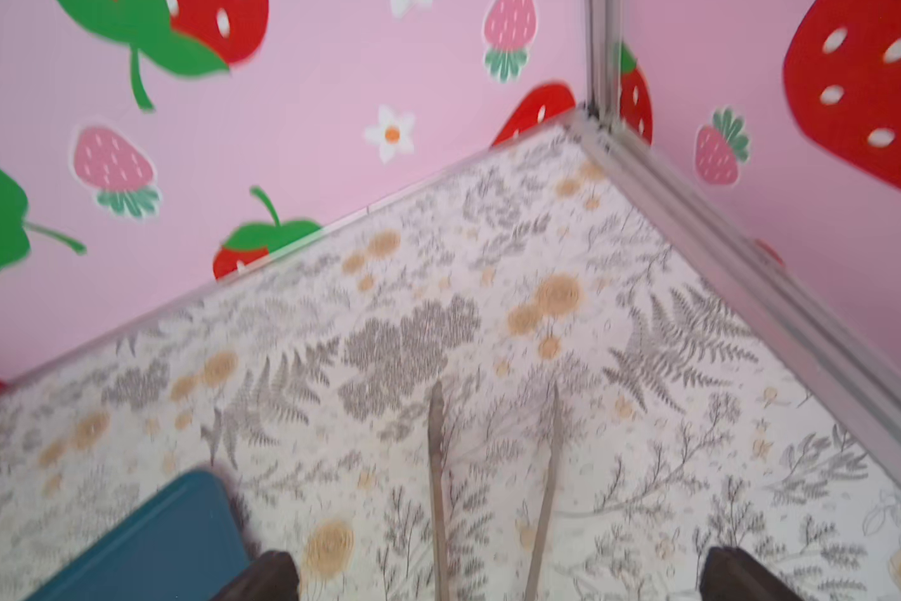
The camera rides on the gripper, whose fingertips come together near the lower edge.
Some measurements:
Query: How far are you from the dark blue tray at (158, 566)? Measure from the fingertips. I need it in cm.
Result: 40.5 cm.
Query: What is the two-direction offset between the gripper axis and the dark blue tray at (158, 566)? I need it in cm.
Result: 28.4 cm left and 23.0 cm down.
